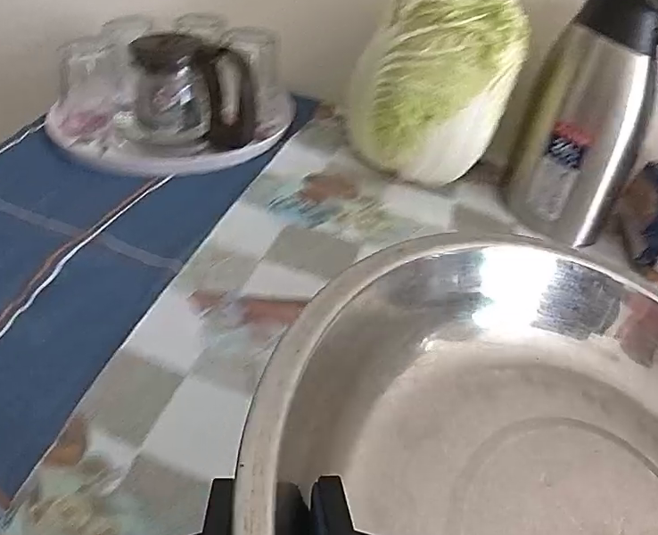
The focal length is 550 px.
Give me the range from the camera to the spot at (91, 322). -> ~35 cm
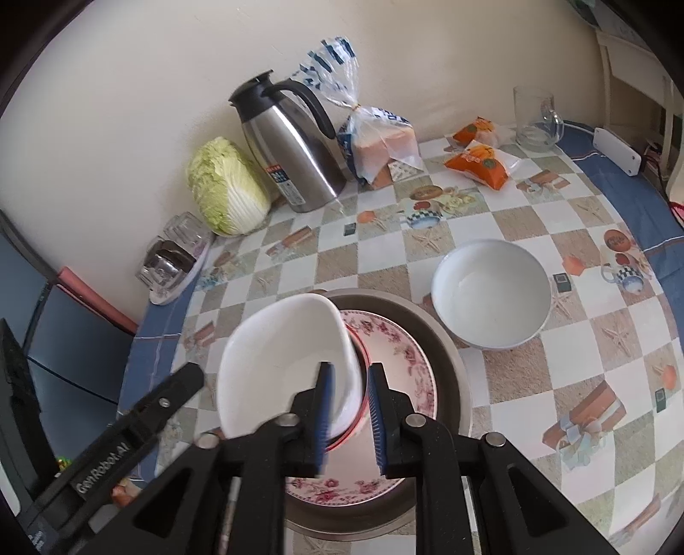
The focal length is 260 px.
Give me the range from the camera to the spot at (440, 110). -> ~41 cm
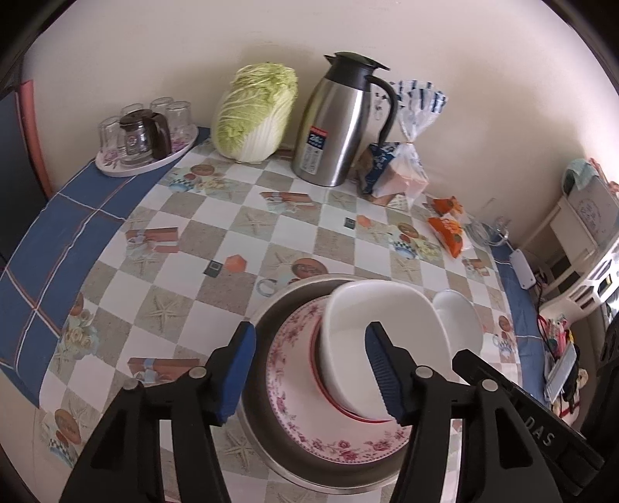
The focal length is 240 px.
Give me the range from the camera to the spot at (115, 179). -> ~35 cm
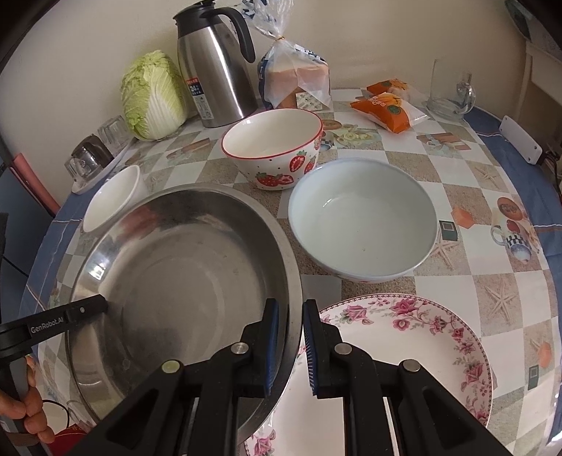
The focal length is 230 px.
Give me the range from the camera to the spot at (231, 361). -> ~7 cm
